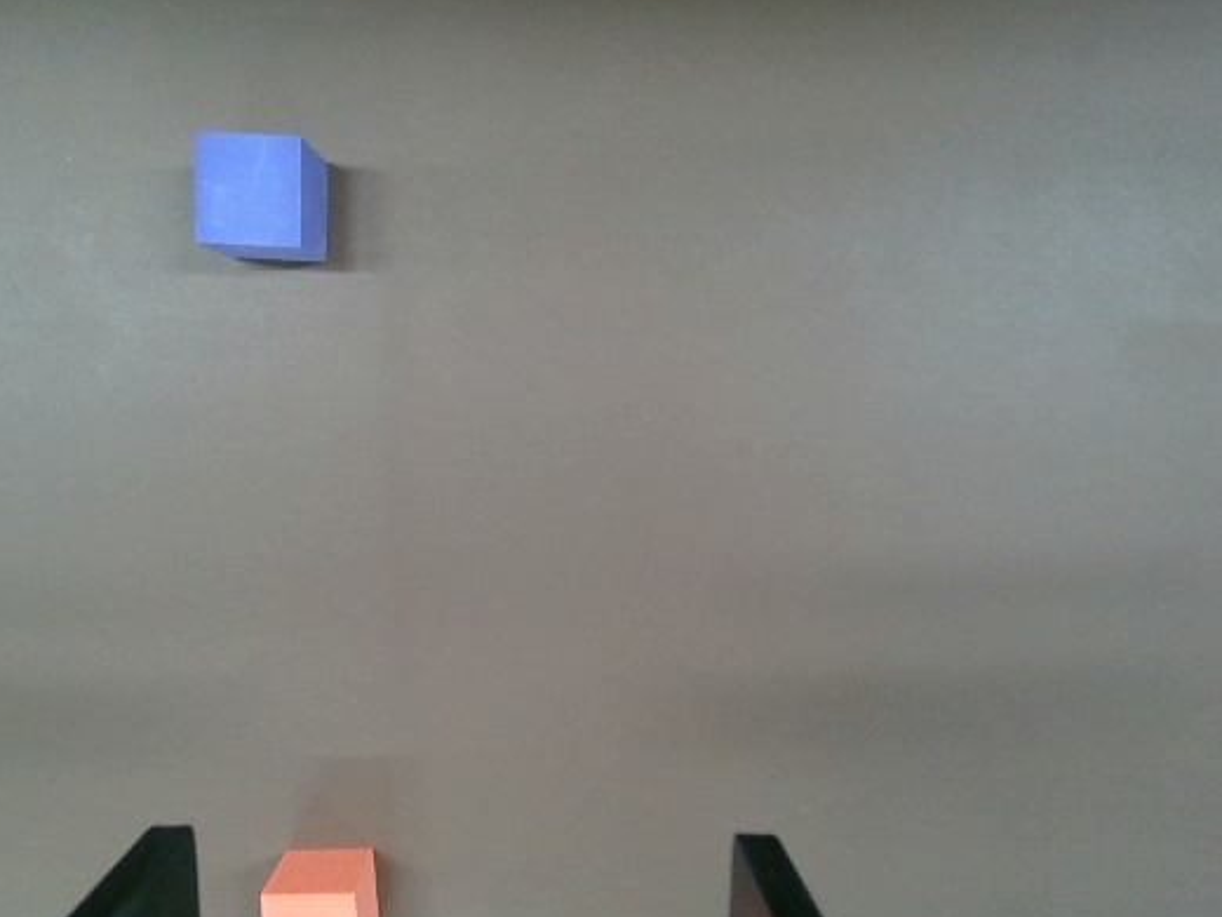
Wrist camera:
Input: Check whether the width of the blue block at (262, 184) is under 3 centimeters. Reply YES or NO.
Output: NO
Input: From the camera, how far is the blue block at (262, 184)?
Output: I'd say 19.7 inches.
